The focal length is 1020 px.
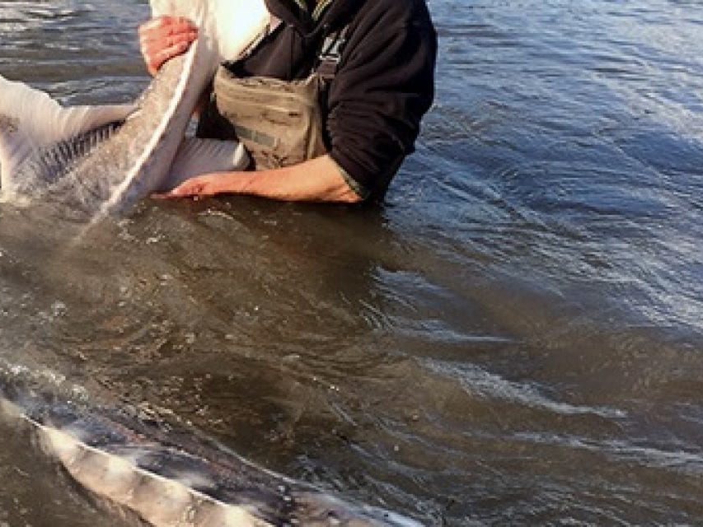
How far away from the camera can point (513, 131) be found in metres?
5.86

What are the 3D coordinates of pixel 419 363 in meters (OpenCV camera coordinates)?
(0.22, 0.33, 3.34)

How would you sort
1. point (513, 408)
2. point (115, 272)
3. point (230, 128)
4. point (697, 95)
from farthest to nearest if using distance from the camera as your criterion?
point (697, 95) > point (230, 128) > point (115, 272) > point (513, 408)

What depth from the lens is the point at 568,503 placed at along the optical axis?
2.70 m

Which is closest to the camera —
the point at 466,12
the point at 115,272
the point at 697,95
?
the point at 115,272

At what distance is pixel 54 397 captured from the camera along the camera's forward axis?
287 centimetres

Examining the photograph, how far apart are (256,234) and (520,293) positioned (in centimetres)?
109

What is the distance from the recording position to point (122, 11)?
24.4 ft

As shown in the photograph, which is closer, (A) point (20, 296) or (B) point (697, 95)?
(A) point (20, 296)

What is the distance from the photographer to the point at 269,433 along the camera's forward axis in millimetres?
2858

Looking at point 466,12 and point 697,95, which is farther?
point 466,12

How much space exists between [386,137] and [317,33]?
499mm

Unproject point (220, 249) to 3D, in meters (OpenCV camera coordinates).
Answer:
(-0.52, -0.05, 4.01)

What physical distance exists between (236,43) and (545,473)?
230 cm

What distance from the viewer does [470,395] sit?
316cm

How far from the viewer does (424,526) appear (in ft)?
8.18

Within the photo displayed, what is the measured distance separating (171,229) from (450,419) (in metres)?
1.59

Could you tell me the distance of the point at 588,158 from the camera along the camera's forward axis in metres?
5.61

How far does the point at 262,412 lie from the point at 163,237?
130 cm

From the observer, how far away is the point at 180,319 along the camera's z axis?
3.44m

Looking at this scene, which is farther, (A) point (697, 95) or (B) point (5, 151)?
(A) point (697, 95)

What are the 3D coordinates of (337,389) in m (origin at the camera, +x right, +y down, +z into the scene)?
(-0.04, 0.39, 3.13)

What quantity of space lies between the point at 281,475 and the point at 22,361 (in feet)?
3.09
